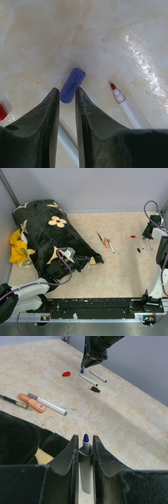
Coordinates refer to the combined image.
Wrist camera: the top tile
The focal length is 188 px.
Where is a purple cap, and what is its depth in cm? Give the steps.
Pixel: (72, 84)
Endpoints: (62, 101), (81, 69)
Apparent span = sqrt((81 - 62)**2 + (101 - 69)**2) = 37 px
Real span ~ 3.3 cm
Distance = focal length * real span / apparent span = 188 * 3.3 / 37 = 16.8 cm
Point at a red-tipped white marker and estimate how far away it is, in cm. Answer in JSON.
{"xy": [126, 107], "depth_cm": 16.0}
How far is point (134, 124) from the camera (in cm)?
16.3
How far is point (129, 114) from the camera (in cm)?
16.1
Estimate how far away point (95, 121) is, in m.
0.082
